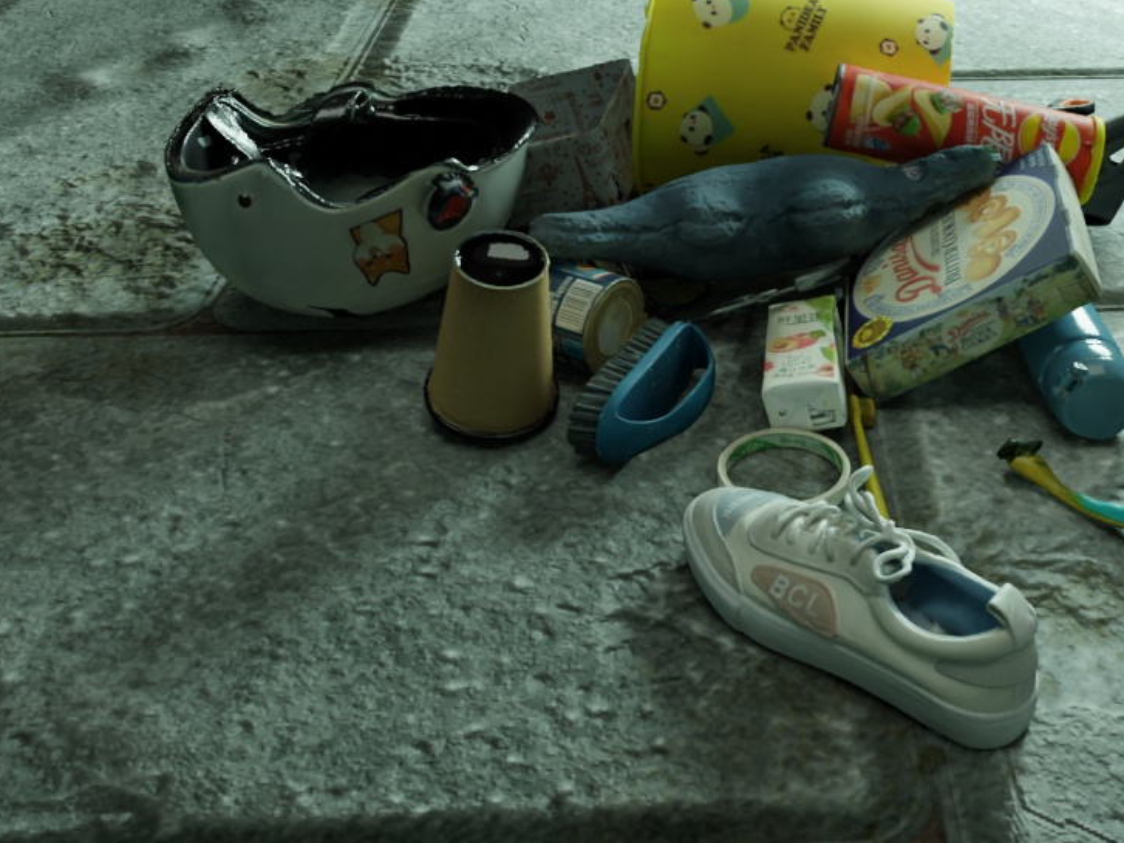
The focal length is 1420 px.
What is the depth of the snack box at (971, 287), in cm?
103.6
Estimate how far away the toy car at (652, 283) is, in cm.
114.7
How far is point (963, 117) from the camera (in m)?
1.08
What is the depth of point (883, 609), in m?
0.74
